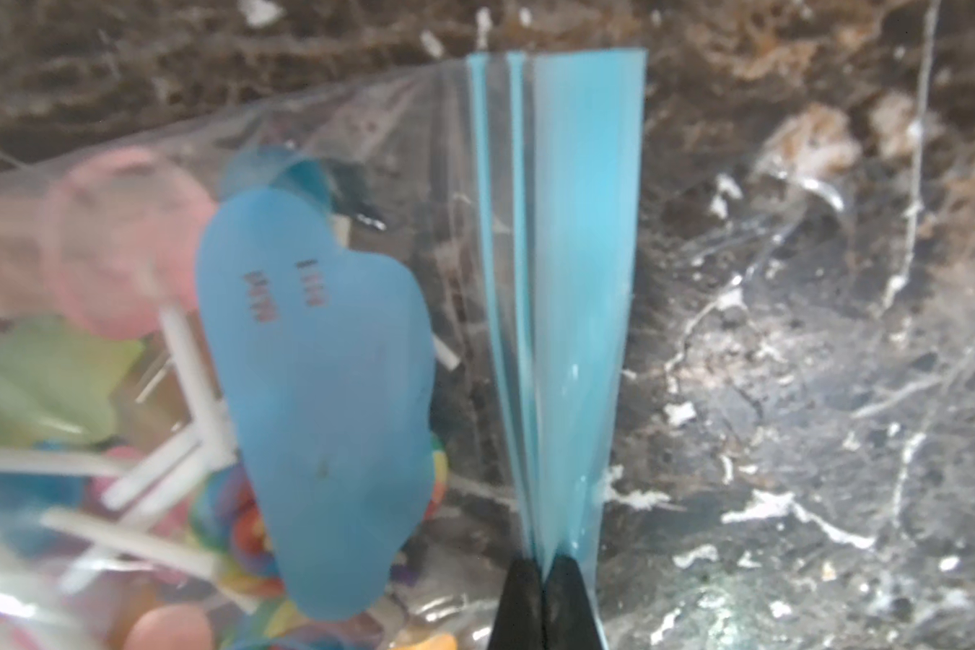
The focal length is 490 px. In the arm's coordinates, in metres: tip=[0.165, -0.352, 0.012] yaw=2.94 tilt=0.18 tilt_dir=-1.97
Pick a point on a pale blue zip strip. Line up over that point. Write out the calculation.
Pale blue zip strip: pixel (475, 61)
Spot straight below the gripper: (538, 579)
Error right in the image ≈ -0.008 m
Error up in the image ≈ 0.088 m
Image right, in the arm's axes = (cos(yaw), sin(yaw)) = (cos(2.94), sin(2.94)) = (-0.980, 0.200)
Image up, in the arm's axes = (-sin(yaw), cos(yaw)) = (-0.200, -0.980)
Move = error right · image right + error up · image up = -0.008 · (-0.980, 0.200) + 0.088 · (-0.200, -0.980) = (-0.010, -0.088) m
Target = tip + move = (0.165, -0.352) + (-0.010, -0.088) = (0.155, -0.440) m
Distance to move = √((-0.010)² + (-0.088)²) = 0.089 m
Lined up before the move (within 0.02 m)? 0.089 ≥ 0.02, so no
